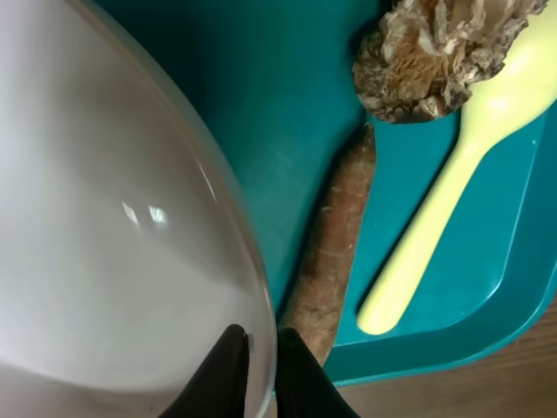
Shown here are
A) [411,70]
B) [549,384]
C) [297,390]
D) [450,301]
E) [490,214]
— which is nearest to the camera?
[297,390]

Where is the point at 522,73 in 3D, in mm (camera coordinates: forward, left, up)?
(121, -76, 42)

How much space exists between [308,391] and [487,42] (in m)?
0.10

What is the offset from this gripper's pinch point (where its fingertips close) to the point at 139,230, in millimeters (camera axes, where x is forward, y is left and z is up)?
(23, 39, 27)

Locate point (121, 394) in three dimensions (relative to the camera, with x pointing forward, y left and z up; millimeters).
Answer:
(139, 60, -70)

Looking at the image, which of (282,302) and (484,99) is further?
(282,302)

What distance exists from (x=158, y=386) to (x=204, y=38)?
0.398 ft

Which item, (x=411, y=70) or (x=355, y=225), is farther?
(x=355, y=225)

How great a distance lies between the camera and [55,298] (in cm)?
13.1

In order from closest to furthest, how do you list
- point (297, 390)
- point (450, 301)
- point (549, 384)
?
point (297, 390) < point (450, 301) < point (549, 384)

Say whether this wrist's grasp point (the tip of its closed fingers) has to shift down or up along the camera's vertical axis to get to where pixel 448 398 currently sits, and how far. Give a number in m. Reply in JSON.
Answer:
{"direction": "down", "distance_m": 0.094}

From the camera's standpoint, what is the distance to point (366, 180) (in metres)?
0.14

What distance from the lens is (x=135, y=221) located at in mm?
117

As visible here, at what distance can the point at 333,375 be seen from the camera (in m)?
0.20

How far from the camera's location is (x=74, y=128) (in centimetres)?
10.5

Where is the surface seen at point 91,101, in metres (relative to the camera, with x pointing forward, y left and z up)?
(0.100, 0.051, 0.029)

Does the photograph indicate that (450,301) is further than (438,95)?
Yes

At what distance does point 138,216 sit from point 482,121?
120mm

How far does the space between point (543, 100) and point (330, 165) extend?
7.3cm

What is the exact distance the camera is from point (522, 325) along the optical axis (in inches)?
7.43

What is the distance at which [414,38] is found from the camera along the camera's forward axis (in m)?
0.11

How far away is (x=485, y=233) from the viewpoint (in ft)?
0.57

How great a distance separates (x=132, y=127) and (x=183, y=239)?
0.04 meters

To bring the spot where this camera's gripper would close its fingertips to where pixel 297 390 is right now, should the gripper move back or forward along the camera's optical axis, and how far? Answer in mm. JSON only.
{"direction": "back", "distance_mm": 33}

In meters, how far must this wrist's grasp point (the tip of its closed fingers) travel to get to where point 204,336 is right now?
0.03

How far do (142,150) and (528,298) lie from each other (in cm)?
18.6

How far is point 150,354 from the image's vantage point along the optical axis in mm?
132
